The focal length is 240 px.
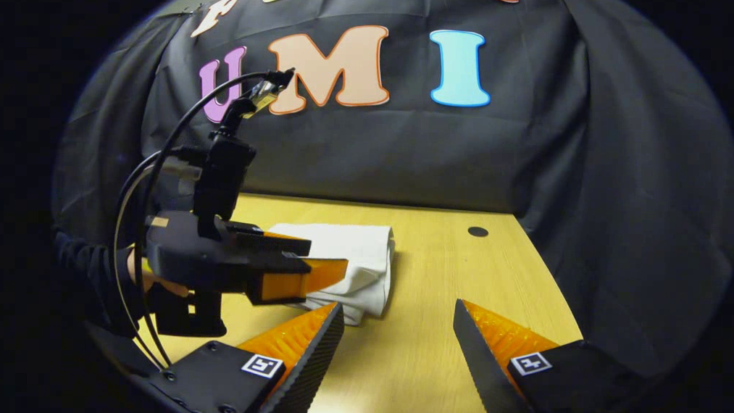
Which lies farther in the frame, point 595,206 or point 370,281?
point 595,206

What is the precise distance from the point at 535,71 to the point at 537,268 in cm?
58.5

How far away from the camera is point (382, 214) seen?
68.1 cm

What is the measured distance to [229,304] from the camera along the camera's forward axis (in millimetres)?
330

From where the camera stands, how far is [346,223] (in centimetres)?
63.5

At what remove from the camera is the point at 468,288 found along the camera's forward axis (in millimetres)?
355

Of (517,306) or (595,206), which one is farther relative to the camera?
(595,206)

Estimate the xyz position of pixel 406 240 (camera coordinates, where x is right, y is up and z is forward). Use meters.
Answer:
(0.090, -0.091, 0.529)

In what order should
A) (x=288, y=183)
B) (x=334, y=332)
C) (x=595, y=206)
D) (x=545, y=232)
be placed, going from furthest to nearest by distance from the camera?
1. (x=288, y=183)
2. (x=545, y=232)
3. (x=595, y=206)
4. (x=334, y=332)

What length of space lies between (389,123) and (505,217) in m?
0.466

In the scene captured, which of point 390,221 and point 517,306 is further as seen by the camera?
point 390,221

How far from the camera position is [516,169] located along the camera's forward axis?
0.543 metres

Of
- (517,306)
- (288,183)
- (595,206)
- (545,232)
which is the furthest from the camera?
(288,183)

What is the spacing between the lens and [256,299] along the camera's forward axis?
0.502 ft

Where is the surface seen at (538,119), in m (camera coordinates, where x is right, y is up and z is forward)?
(0.452, 0.274, 0.461)

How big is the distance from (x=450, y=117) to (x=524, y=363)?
2.040ft

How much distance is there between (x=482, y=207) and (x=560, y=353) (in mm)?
653

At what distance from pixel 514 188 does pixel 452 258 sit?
1.101 feet

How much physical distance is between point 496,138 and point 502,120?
0.058 m

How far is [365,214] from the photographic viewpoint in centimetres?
68.6

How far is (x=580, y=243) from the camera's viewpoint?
0.496m

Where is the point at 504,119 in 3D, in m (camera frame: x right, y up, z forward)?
(0.353, 0.265, 0.496)

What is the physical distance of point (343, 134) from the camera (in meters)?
0.670
